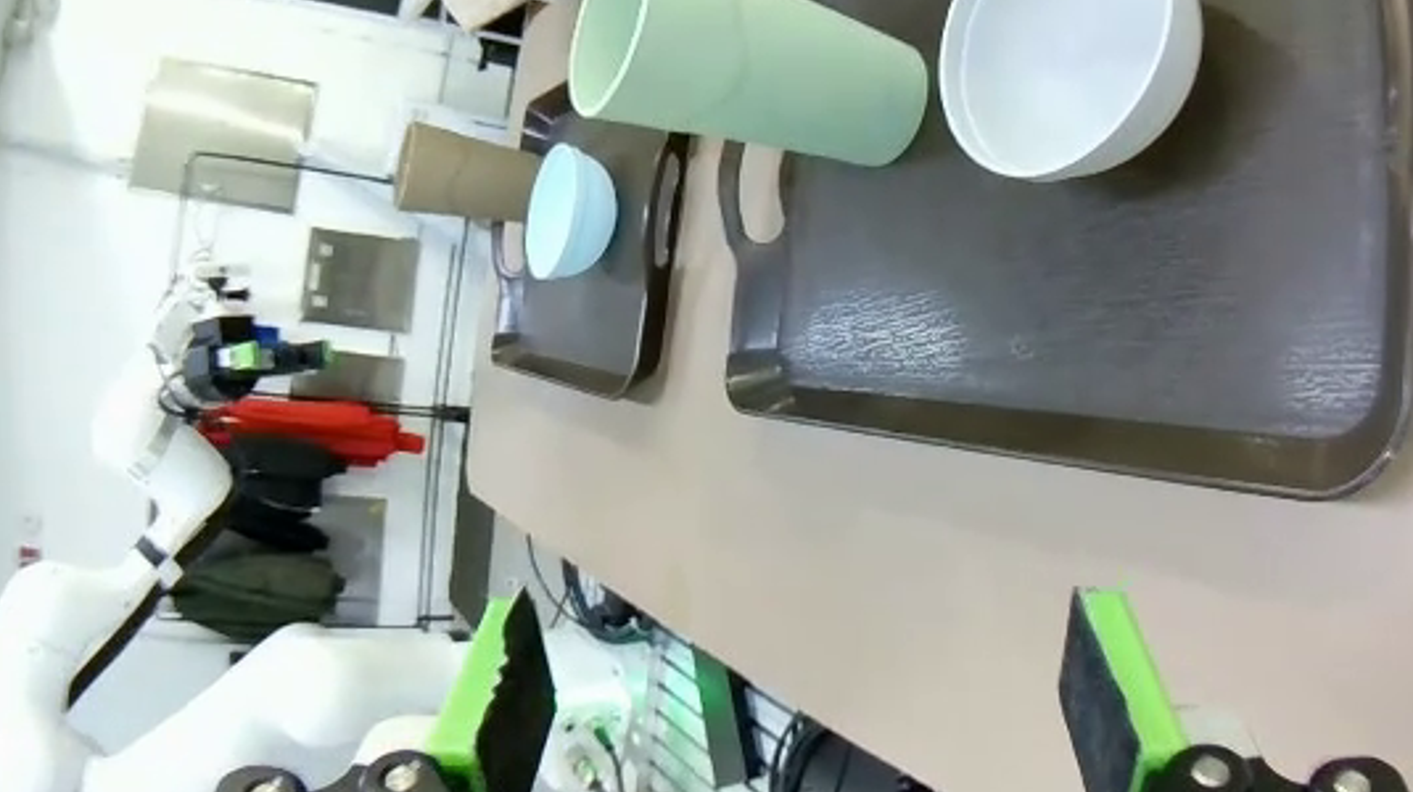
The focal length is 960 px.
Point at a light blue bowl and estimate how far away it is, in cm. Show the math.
Pixel: (571, 212)
Edge pixels: (571, 149), (571, 275)
Apparent size = 275 − 149 = 126 px
Actual size ≈ 10.2 cm
Depth = focal length × actual size / apparent size = 960 × 10.2 / 126 = 77.7 cm
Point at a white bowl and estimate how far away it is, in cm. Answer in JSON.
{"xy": [1070, 56], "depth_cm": 37.3}
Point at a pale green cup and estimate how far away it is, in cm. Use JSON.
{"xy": [688, 43], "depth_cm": 38.2}
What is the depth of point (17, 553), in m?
3.257
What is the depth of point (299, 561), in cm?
383.5
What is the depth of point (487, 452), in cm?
106.0
